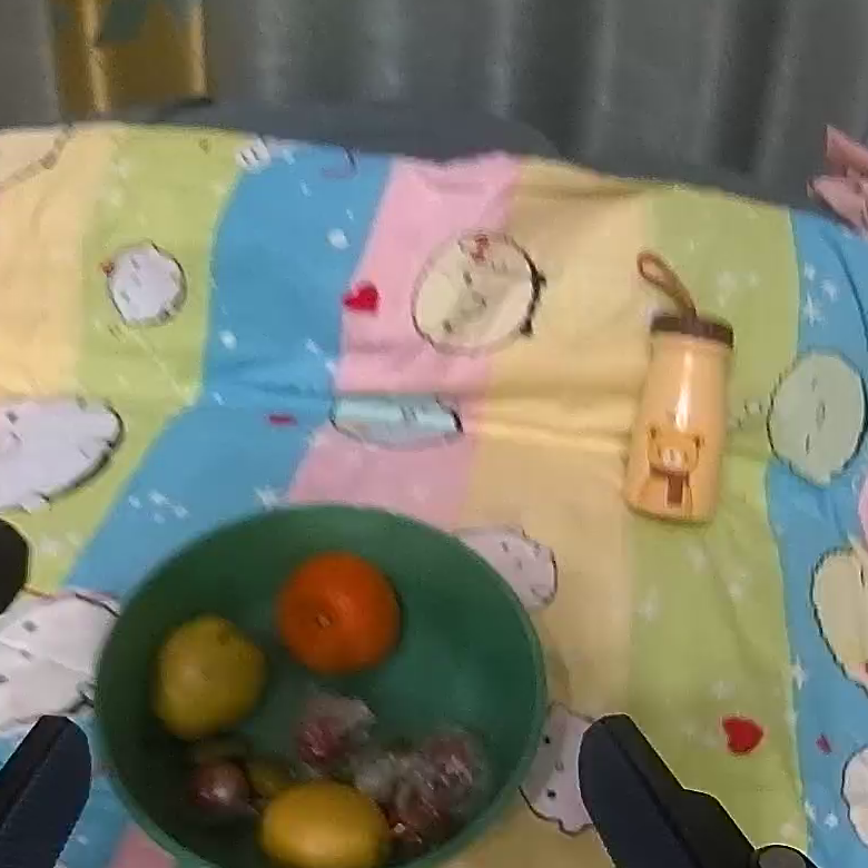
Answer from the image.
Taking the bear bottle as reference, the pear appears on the left side in the photo.
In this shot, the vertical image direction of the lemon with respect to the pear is down.
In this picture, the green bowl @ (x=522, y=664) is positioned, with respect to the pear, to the right.
